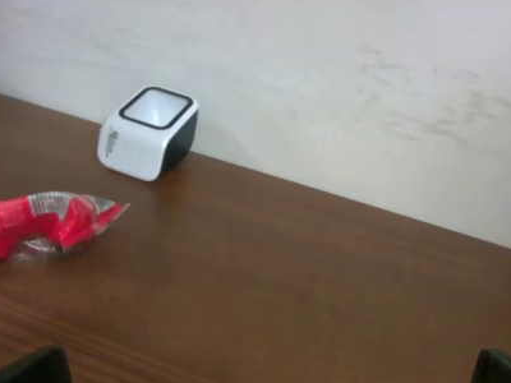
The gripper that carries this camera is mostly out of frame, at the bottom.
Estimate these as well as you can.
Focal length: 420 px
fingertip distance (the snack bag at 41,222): 12.0 inches
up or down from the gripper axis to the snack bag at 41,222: down
